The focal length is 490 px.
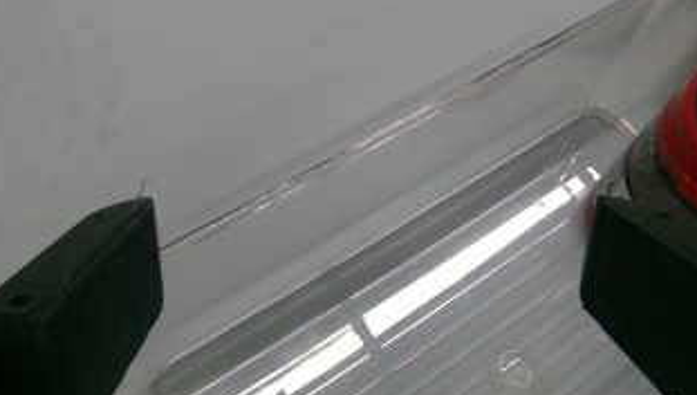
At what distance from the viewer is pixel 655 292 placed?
0.079 meters

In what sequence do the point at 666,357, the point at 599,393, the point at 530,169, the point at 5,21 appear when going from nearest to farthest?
the point at 666,357 → the point at 599,393 → the point at 530,169 → the point at 5,21

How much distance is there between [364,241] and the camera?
218mm

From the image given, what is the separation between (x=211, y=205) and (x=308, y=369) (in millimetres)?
88

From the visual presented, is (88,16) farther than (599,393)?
Yes

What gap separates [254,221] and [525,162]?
132 millimetres

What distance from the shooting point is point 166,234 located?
221 millimetres

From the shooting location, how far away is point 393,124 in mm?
251

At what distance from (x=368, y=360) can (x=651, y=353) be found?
0.125m

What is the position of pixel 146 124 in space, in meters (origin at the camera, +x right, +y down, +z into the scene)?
(-0.108, -0.039, 0.252)

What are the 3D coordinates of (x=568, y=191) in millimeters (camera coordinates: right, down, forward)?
(101, -3, 230)

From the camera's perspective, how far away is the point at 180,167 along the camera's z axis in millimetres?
239

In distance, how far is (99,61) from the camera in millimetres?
275

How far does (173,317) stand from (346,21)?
7.58 inches

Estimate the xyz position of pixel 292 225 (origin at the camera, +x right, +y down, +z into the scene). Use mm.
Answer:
(-26, 13, 222)

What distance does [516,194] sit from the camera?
230 millimetres

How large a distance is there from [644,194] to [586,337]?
62mm

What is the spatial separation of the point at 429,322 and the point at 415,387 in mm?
26

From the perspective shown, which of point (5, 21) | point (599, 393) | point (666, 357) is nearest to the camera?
point (666, 357)

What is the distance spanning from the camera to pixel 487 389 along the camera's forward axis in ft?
0.616

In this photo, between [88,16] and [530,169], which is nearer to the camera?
[530,169]

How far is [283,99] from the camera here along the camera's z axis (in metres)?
0.260
